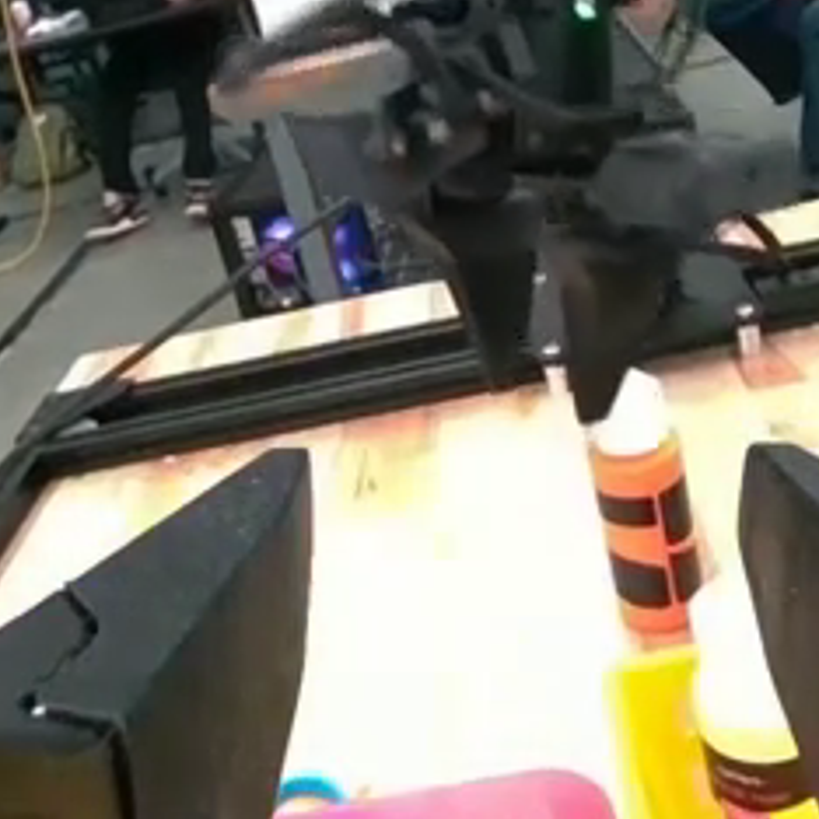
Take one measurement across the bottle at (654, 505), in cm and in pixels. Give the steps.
Actual size: about 3.2 cm
Edges: (603, 515), (689, 499)
Apparent size = sqrt((689 - 603)^2 + (515 - 499)^2) = 87 px
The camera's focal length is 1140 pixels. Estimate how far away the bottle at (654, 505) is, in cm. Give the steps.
Depth = focal length * actual size / apparent size = 1140 * 3.2 / 87 = 41.9 cm
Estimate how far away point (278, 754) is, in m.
0.089
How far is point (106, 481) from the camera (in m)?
0.658
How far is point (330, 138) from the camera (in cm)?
34.0
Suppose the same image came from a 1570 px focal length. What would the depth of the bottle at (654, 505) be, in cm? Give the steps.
Depth = focal length * actual size / apparent size = 1570 * 3.2 / 87 = 57.7 cm
